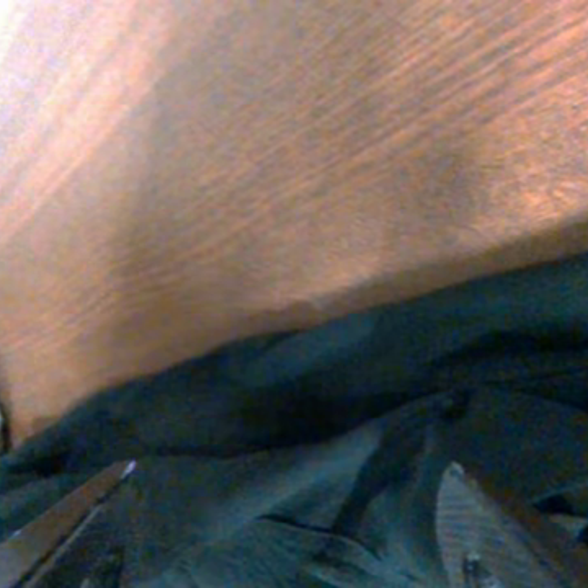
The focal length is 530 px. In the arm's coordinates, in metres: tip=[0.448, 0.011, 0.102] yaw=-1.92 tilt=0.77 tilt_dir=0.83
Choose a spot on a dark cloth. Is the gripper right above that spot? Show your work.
Dark cloth: at (533, 376)
Where the gripper would land: (501, 365)
Error right in the image ≈ 0.009 m
Error up in the image ≈ -0.002 m
Image right, in the arm's axes = (cos(yaw), sin(yaw)) = (cos(-1.92), sin(-1.92)) = (-0.342, -0.940)
Image up, in the arm's axes = (-sin(yaw), cos(yaw)) = (0.940, -0.342)
Move = error right × image right + error up × image up = 0.009 × (-0.342, -0.940) + (-0.002) × (0.940, -0.342) = (-0.005, -0.008) m
New position = tip + move = (0.448, 0.011) + (-0.005, -0.008) = (0.443, 0.003) m
Length of the move = √((-0.005)² + (-0.008)²) = 0.009 m
Lined up (within 0.02 m)? 0.009 < 0.02, so yes
